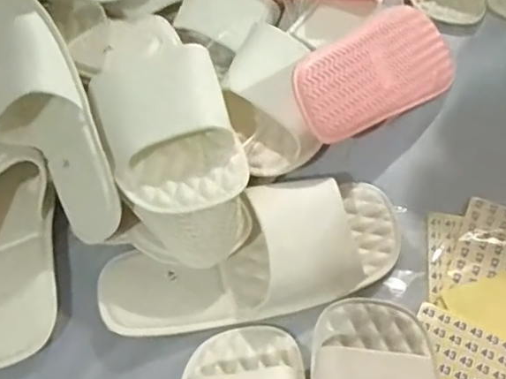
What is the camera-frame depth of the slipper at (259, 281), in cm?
46.5
